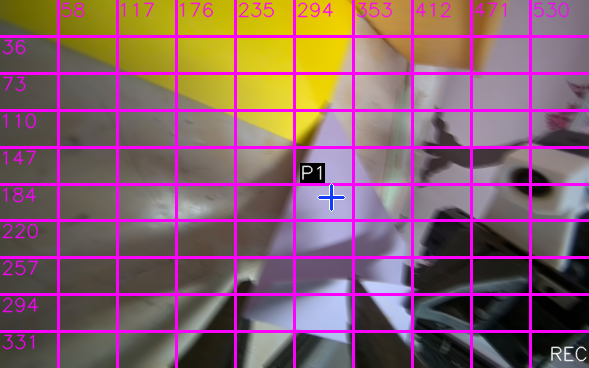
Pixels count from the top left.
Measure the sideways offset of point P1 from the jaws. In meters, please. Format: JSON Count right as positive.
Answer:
{"right_m": 0.022}
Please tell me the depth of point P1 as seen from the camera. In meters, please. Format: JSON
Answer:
{"result_m": 0.129}
